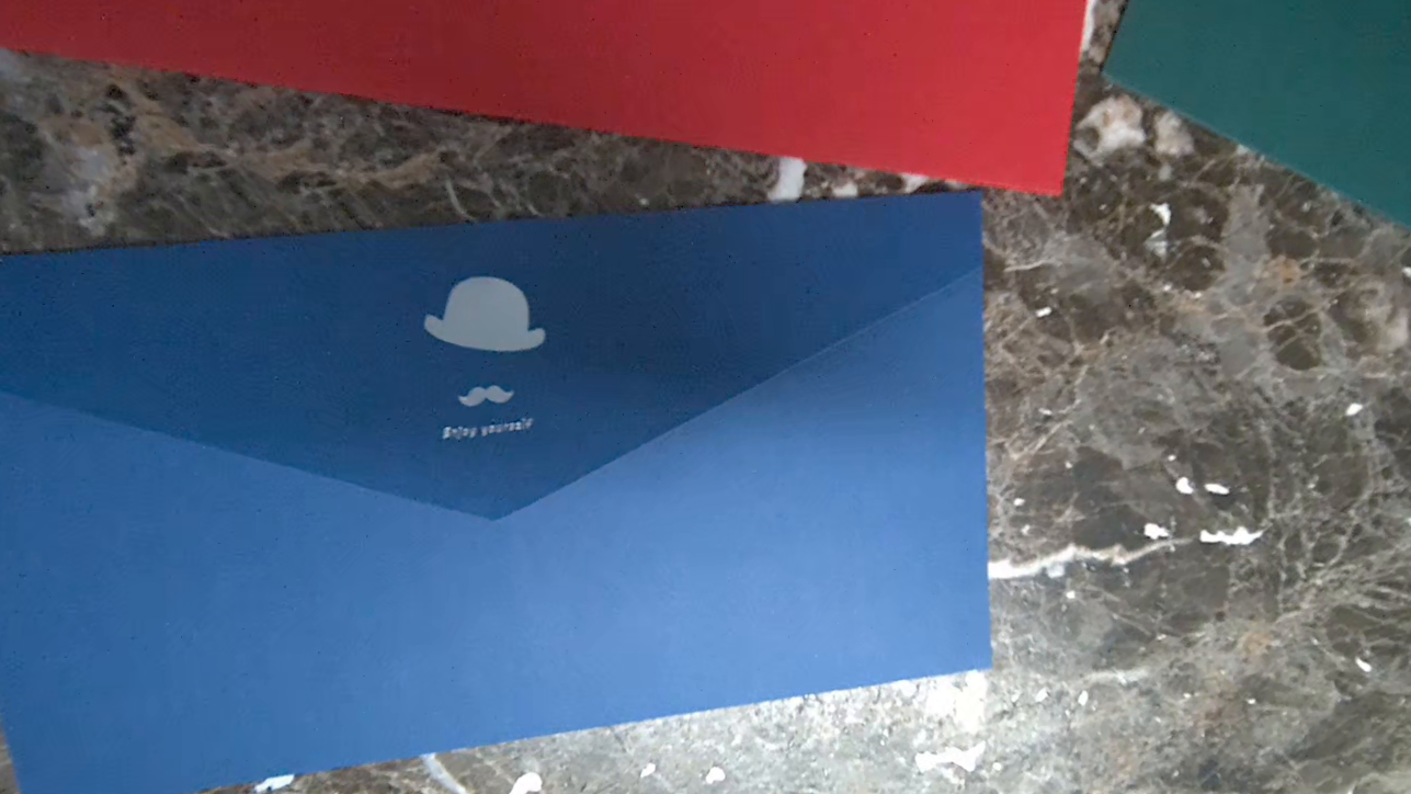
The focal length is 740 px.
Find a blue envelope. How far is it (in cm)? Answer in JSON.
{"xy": [463, 520], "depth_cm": 16.4}
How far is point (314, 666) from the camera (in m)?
0.164
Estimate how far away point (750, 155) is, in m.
0.159
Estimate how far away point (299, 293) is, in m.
0.149
